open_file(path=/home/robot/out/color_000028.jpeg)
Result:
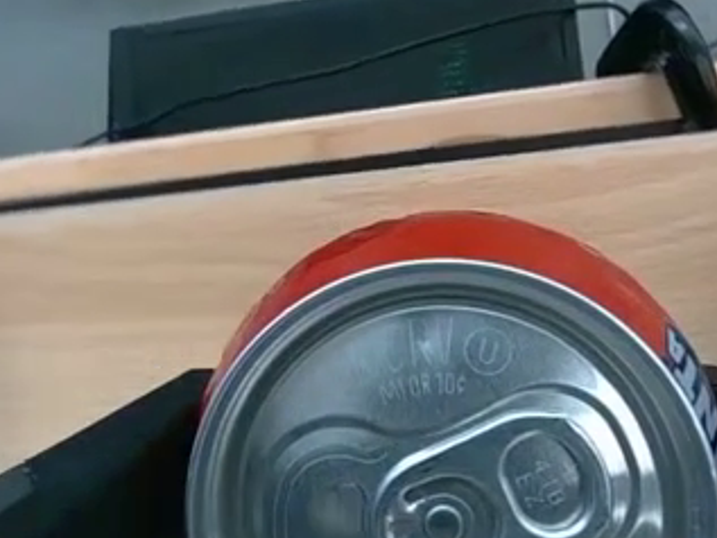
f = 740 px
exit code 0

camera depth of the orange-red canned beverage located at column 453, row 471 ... 0.077 m.
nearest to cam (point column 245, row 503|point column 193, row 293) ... Point column 245, row 503.
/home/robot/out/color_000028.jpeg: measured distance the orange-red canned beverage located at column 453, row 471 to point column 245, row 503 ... 0.023 m.
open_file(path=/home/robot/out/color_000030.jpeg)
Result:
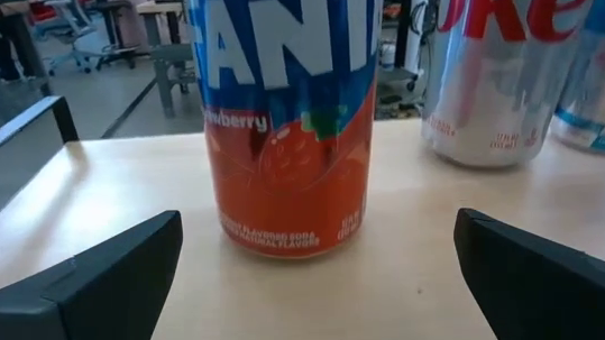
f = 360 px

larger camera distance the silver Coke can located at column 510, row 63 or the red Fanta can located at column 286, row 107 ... The silver Coke can.
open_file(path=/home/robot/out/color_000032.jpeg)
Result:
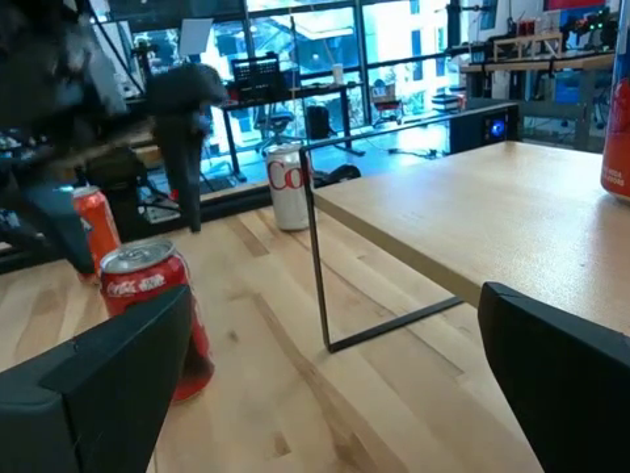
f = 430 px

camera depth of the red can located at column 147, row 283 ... 0.300 m.
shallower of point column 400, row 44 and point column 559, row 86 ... Point column 559, row 86.
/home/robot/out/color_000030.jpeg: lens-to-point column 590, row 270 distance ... 0.073 m.
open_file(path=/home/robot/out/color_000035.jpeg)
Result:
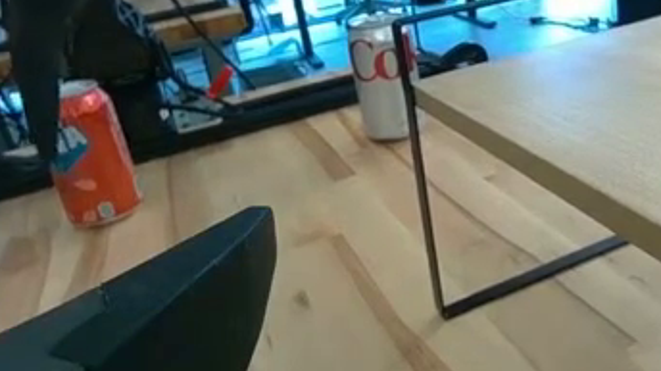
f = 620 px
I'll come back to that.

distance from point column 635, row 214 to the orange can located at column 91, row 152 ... 0.547 m.
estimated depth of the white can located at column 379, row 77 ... 0.639 m.
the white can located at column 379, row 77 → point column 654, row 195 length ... 0.475 m.
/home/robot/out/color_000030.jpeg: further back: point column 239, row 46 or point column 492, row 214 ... Point column 492, row 214.
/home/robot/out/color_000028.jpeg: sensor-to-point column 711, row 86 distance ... 0.282 m.
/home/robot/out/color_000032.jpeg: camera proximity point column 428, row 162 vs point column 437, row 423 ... Point column 437, row 423.
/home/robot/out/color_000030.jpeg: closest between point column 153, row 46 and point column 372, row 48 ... Point column 372, row 48.
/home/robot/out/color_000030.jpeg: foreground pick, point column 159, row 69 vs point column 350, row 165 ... Point column 350, row 165.
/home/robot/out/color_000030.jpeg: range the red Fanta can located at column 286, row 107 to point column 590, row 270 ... 0.083 m.
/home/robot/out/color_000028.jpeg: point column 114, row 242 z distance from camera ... 0.206 m.
